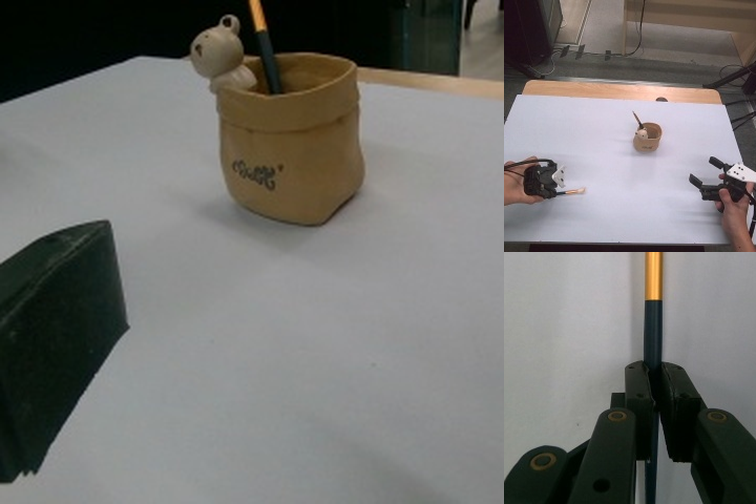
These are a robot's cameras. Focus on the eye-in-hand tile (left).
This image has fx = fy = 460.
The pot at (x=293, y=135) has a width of 3.0 inches.
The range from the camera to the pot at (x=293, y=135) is 8.9 inches.
